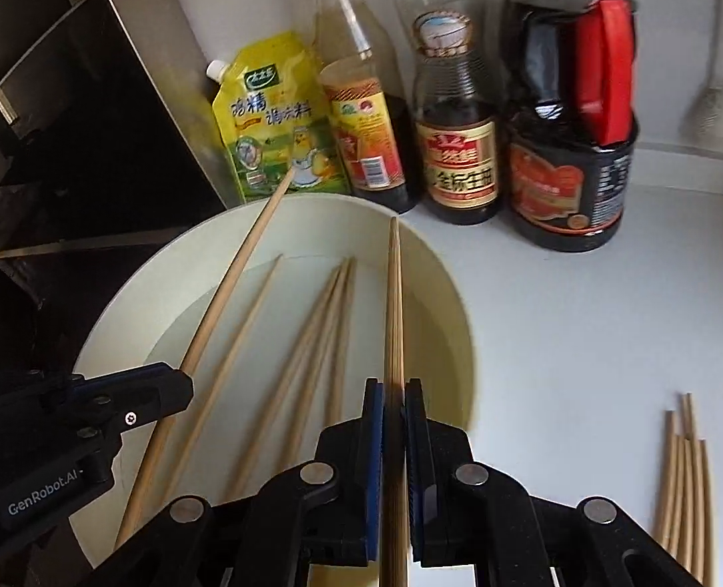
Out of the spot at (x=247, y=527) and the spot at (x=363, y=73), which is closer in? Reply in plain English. It looks like the spot at (x=247, y=527) is nearer.
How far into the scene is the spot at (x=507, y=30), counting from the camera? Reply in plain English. Around 20.2 centimetres.
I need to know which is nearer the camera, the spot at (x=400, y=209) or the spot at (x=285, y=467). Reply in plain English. The spot at (x=285, y=467).
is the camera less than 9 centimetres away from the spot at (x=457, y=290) No.
